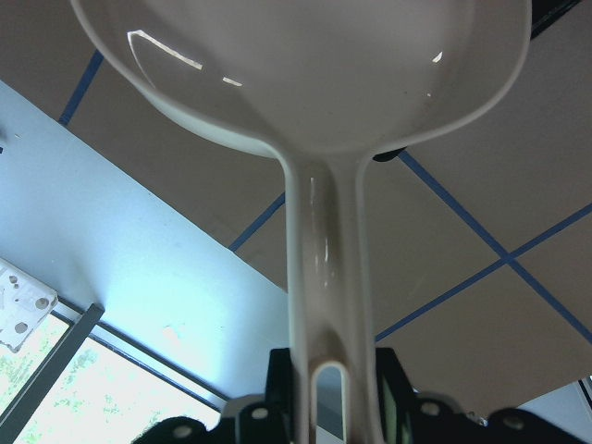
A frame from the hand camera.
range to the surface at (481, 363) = 59.3 centimetres.
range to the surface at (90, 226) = 157.9 centimetres.
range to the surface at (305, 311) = 14.1 centimetres.
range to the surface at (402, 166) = 44.9 centimetres.
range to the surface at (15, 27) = 42.4 centimetres.
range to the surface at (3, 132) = 141.1 centimetres.
